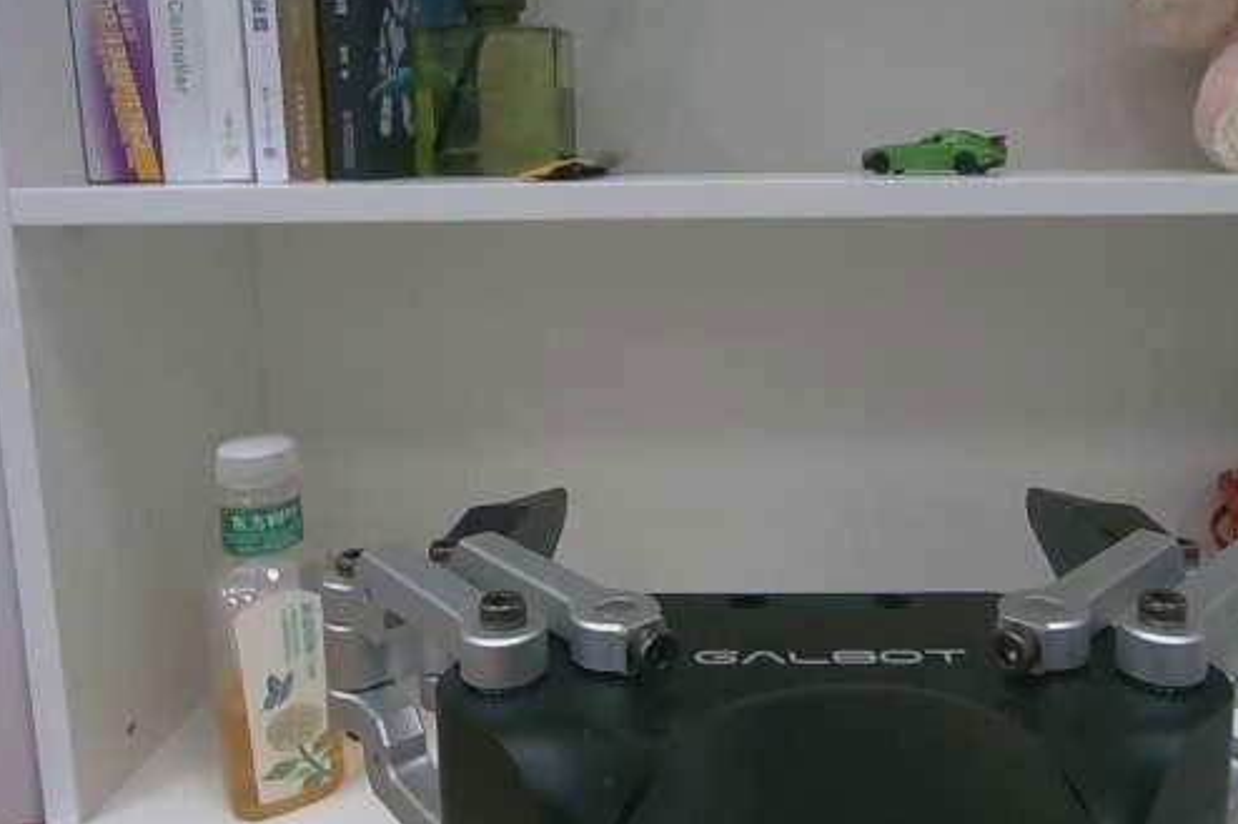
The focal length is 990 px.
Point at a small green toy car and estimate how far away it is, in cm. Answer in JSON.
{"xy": [963, 154], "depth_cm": 53.9}
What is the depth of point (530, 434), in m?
0.744
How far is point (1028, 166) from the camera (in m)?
0.723
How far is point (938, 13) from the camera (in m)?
0.705
